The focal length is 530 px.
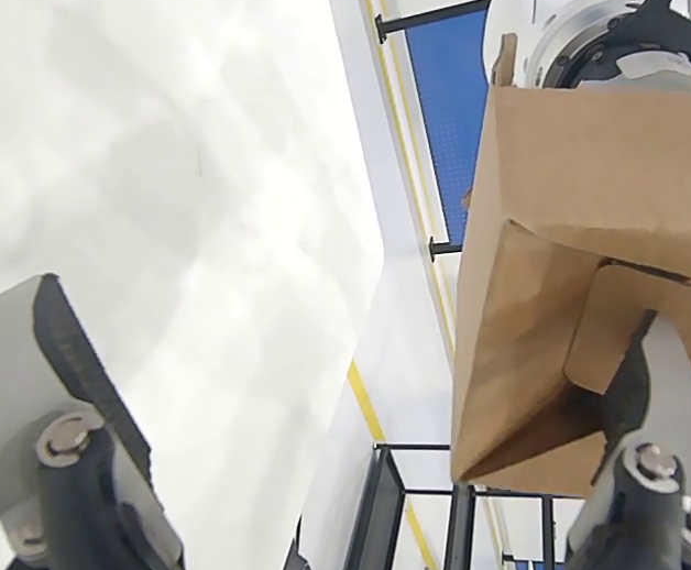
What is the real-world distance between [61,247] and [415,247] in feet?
10.197

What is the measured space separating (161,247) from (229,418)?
13.0 cm

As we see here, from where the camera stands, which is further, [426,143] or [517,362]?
[426,143]

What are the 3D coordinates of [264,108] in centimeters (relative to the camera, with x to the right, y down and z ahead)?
(-6.7, -14.6, 44.2)

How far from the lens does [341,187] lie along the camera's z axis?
60.8cm

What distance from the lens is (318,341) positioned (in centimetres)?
52.3

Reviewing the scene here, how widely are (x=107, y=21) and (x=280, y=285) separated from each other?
0.762ft

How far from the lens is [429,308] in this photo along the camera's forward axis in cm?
343.1

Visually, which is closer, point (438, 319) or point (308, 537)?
point (308, 537)

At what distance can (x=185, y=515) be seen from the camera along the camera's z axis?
0.313 meters

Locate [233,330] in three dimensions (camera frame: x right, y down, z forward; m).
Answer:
(-0.079, 0.032, 0.378)

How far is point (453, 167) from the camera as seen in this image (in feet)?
10.563

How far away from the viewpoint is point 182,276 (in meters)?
0.326

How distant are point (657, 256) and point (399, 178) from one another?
310.7 cm

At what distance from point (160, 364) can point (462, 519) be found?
2.038m

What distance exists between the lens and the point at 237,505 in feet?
1.199

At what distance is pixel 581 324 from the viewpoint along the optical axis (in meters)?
0.107

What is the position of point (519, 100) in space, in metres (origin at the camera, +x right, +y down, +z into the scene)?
(0.044, -0.047, 0.132)

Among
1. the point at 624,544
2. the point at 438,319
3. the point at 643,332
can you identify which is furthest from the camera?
the point at 438,319

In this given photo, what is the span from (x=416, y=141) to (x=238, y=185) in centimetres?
297.8

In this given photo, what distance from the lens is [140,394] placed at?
285 mm

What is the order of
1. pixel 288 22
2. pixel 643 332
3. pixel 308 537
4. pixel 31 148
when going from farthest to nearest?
pixel 308 537, pixel 288 22, pixel 31 148, pixel 643 332
